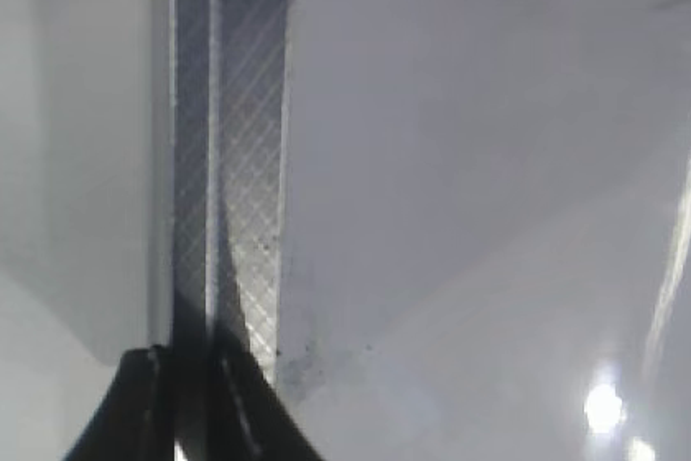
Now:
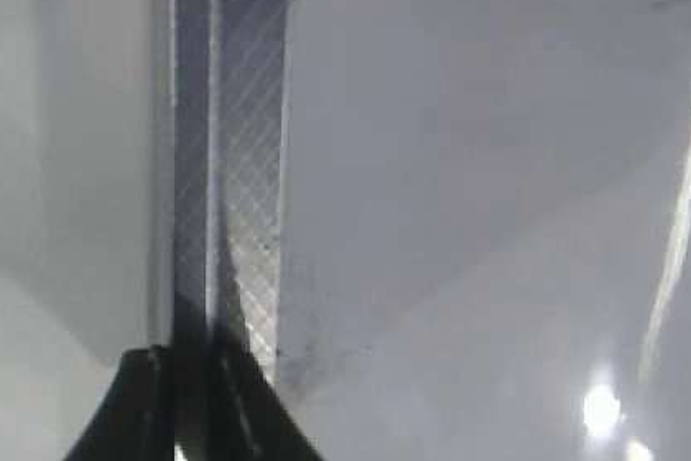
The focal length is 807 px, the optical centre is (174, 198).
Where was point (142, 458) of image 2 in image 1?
on the gripper
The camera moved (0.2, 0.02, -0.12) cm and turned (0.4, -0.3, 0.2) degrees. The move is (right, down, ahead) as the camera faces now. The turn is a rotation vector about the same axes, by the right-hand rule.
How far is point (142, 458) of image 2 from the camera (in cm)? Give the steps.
Match in image 1: it moves with the camera, so can't triangulate
Depth by eye ≈ 8.7 cm
